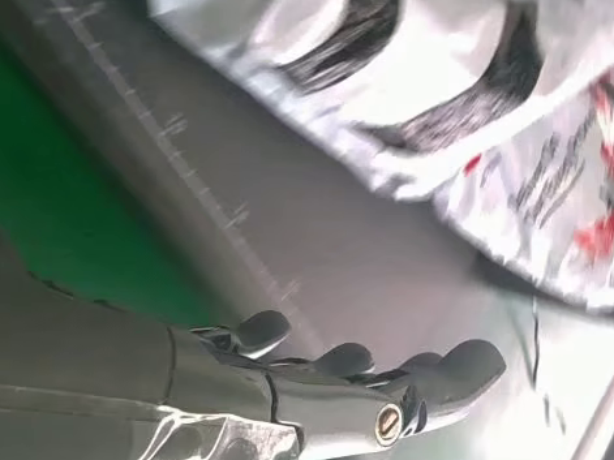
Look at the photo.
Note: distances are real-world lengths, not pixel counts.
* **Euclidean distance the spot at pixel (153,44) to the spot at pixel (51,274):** 120 millimeters.
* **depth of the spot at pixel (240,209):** 247 millimeters.
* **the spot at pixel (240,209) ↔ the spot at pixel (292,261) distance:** 39 millimeters.
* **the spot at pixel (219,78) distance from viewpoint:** 233 millimeters.
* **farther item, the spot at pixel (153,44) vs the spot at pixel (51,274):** The spot at pixel (51,274).
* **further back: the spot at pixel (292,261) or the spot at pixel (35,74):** The spot at pixel (292,261).
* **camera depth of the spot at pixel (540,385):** 455 millimeters.
